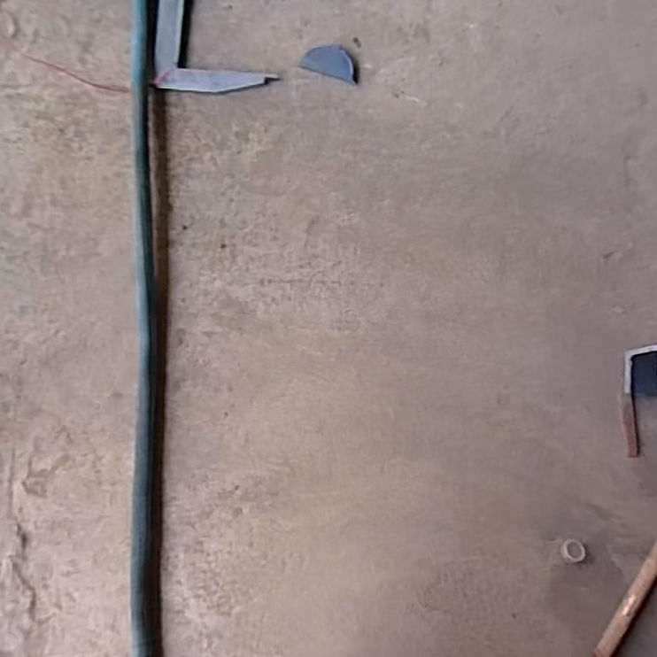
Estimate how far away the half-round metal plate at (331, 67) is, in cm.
52.3
